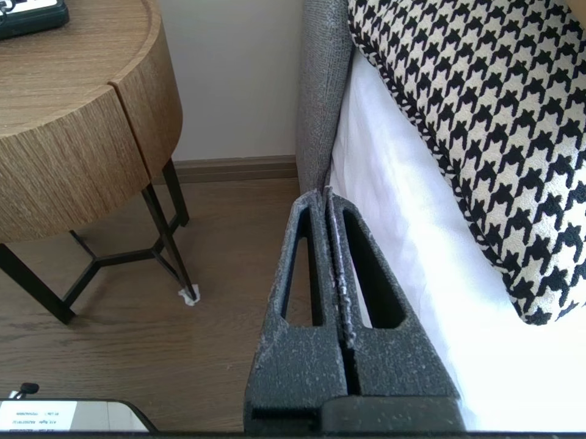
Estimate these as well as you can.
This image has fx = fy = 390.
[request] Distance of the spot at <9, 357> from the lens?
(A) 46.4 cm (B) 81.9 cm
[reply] (B)
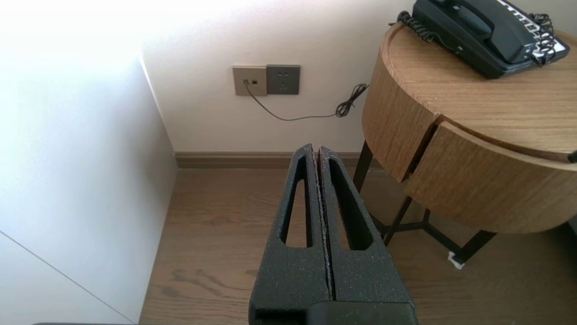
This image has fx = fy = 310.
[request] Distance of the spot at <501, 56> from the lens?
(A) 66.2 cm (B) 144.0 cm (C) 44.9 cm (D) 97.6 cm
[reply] (C)
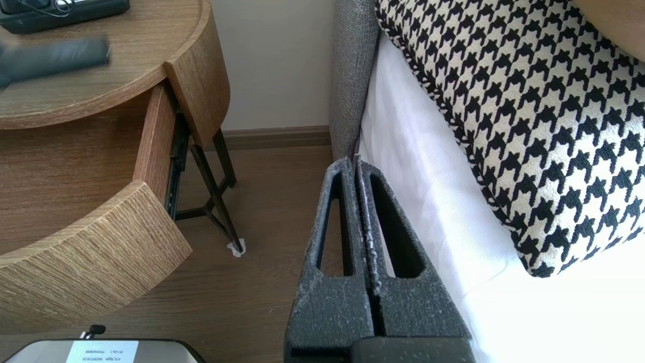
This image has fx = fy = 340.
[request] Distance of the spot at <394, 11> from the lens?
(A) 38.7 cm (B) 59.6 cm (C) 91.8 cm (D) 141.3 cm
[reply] (A)
